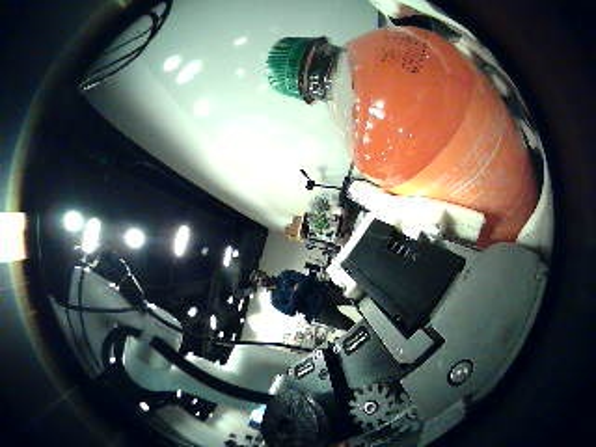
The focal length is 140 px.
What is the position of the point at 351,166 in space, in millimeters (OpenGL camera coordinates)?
(463, 462, -1133)

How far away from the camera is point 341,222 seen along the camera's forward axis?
5.364ft

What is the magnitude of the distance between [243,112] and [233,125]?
0.210 metres

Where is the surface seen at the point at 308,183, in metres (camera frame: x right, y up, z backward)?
(0.116, 0.372, -1.396)

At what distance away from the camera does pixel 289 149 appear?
1.176 m

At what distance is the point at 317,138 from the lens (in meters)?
0.962

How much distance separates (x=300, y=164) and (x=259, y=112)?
62.5 centimetres

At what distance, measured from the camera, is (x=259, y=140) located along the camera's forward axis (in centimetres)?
114.3

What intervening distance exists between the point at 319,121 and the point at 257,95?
1.397ft

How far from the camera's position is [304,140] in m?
1.020

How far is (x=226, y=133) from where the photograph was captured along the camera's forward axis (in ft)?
3.650

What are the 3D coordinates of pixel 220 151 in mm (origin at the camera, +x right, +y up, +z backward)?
(-873, 798, -1439)

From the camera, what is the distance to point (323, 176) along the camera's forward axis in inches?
55.37

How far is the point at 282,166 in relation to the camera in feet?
4.794

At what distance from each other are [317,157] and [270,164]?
0.557 meters

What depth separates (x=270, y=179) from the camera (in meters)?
1.819

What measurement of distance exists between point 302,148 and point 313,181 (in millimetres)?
386
